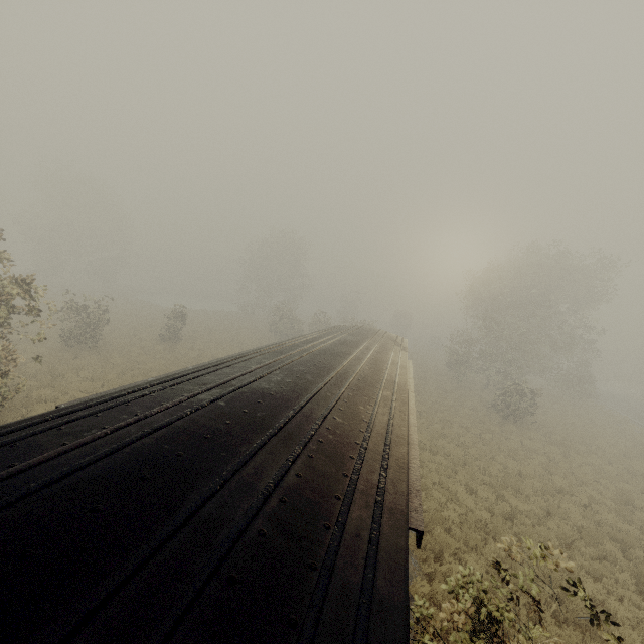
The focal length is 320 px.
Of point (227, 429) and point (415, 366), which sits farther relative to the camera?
point (415, 366)

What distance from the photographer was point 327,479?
262 centimetres

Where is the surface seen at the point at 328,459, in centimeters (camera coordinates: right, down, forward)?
(6, 124, 292)

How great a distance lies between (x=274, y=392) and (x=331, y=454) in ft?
4.29

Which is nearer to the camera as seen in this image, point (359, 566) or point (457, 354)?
point (359, 566)

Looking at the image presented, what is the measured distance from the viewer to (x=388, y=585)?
1884 millimetres

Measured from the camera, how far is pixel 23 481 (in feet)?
6.31

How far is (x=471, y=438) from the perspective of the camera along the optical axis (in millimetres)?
17734

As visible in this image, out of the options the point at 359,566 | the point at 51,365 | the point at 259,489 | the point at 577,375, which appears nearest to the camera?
the point at 359,566

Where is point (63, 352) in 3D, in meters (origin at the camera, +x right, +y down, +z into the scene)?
(-16.43, 1.95, 20.50)

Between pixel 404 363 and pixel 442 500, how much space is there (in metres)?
6.26

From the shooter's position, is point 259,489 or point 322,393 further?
point 322,393

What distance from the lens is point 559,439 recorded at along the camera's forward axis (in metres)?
20.3

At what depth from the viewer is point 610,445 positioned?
20984mm

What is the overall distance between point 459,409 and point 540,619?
20.8 m

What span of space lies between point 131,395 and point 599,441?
2752cm

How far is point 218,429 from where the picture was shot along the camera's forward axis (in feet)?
9.48

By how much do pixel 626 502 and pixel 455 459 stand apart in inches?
286

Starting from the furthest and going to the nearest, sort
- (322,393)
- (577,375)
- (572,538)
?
(577,375) → (572,538) → (322,393)

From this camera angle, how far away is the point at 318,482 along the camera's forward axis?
2.54 m
